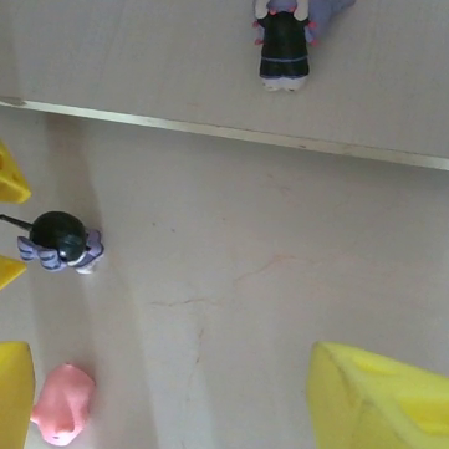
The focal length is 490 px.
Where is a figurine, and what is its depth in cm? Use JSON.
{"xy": [60, 241], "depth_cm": 29.1}
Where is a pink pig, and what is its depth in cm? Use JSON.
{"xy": [60, 414], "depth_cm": 28.6}
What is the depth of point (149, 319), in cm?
30.8
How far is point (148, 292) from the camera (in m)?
0.313
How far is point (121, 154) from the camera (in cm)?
34.6
